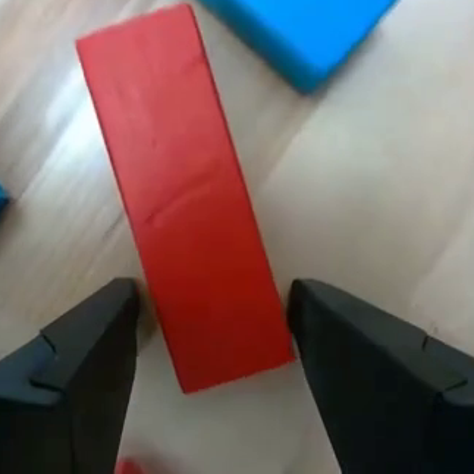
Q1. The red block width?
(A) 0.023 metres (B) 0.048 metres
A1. A

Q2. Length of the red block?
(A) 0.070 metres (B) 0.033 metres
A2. A

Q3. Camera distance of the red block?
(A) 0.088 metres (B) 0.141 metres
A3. A

